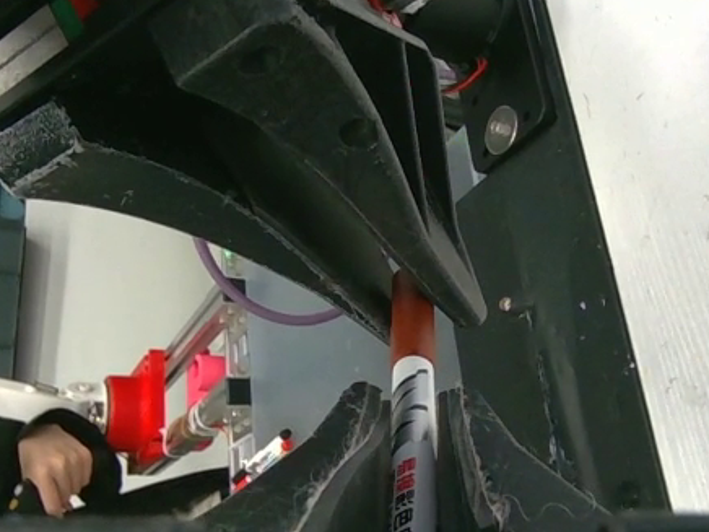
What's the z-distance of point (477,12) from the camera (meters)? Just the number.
0.430

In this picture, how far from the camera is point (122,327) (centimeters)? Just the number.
252.4

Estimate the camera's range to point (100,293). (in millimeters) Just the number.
2530

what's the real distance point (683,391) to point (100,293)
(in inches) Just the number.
96.5

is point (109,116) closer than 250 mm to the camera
Yes

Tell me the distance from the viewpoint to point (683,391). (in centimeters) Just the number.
30.0

